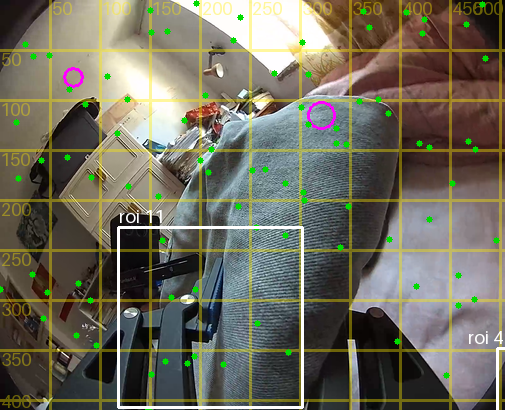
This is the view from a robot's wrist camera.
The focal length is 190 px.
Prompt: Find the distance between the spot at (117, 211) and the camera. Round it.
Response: The depth is 39 in.

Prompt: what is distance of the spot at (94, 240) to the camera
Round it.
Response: The camera is 41 in from the spot at (94, 240).

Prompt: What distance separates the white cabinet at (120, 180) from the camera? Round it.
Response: About 39 in from the camera.

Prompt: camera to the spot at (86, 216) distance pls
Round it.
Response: The camera is 35 in from the spot at (86, 216).

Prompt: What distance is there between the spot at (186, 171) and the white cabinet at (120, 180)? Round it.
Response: Roughly 17 in.

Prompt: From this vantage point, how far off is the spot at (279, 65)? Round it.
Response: Estimated at 41 in.

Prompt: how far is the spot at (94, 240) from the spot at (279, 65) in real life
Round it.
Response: Around 71 in, point to point.

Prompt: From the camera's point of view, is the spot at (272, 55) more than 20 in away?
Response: yep

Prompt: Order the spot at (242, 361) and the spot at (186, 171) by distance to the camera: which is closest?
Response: The spot at (242, 361) is closer to the camera.

